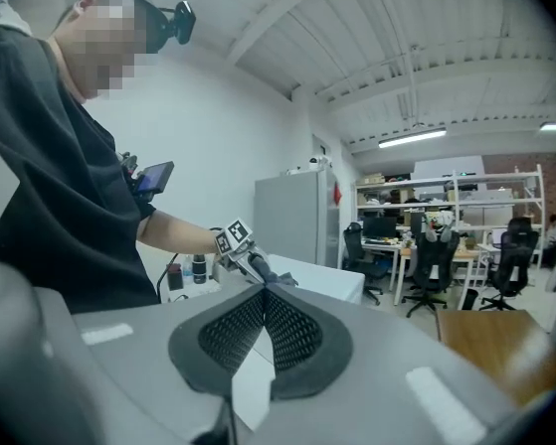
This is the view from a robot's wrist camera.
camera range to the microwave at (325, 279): 45.9 cm.
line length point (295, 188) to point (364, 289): 203.8 cm.
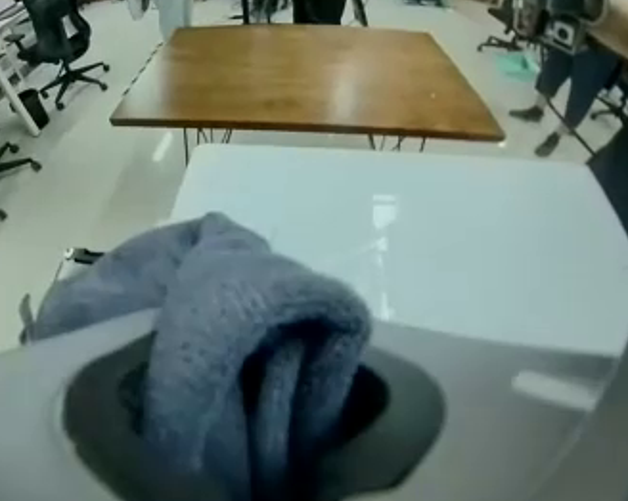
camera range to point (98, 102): 149.9 cm.
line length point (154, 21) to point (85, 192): 253.7 cm.
